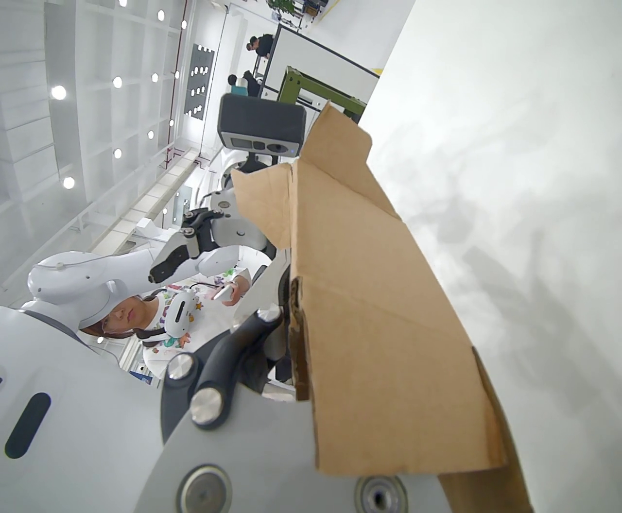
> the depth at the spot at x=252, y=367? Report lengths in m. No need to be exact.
About 0.07 m.
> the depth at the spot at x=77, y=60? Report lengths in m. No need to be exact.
About 3.40 m.
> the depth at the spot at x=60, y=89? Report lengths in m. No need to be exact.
About 3.36 m.
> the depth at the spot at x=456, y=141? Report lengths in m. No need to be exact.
About 0.26 m.
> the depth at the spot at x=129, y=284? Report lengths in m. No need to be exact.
About 0.46 m.
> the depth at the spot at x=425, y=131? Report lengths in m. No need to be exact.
About 0.31 m.
